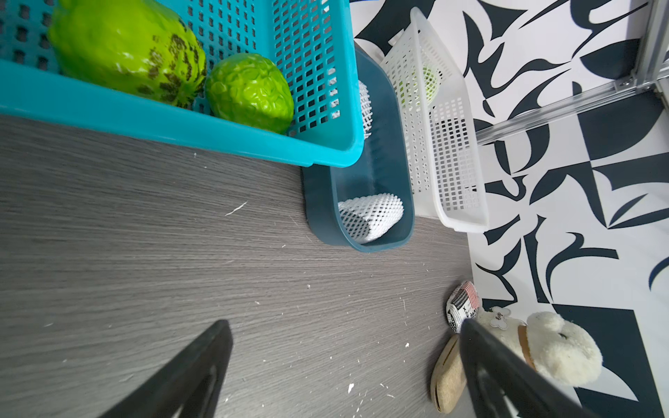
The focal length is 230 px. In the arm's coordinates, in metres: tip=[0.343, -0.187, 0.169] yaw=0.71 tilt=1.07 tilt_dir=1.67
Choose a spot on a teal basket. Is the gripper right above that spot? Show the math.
Teal basket: pixel (298, 32)
Going straight down, the gripper lands at: (210, 310)
Error right in the image ≈ 0.026 m
Error up in the image ≈ 0.265 m
Image right, in the arm's axes = (cos(yaw), sin(yaw)) = (cos(0.71), sin(0.71)) = (0.758, 0.652)
Image up, in the arm's axes = (-sin(yaw), cos(yaw)) = (-0.652, 0.758)
Move = error right * image right + error up * image up = 0.026 * (0.758, 0.652) + 0.265 * (-0.652, 0.758) = (-0.153, 0.218) m
Target = tip + move = (0.343, -0.187) + (-0.153, 0.218) = (0.190, 0.031) m
Length of the move = sqrt((-0.153)^2 + 0.218^2) = 0.266 m
Lined up (within 0.02 m)? 0.266 >= 0.02, so no
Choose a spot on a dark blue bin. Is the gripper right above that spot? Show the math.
Dark blue bin: pixel (379, 173)
Going straight down, the gripper lands at: (210, 310)
Error right in the image ≈ 0.213 m
Error up in the image ≈ 0.178 m
Image right, in the arm's axes = (cos(yaw), sin(yaw)) = (cos(0.71), sin(0.71)) = (0.758, 0.652)
Image up, in the arm's axes = (-sin(yaw), cos(yaw)) = (-0.652, 0.758)
Move = error right * image right + error up * image up = 0.213 * (0.758, 0.652) + 0.178 * (-0.652, 0.758) = (0.045, 0.274) m
Target = tip + move = (0.343, -0.187) + (0.045, 0.274) = (0.388, 0.087) m
Length of the move = sqrt(0.045^2 + 0.274^2) = 0.278 m
Lined up (within 0.02 m)? 0.278 >= 0.02, so no
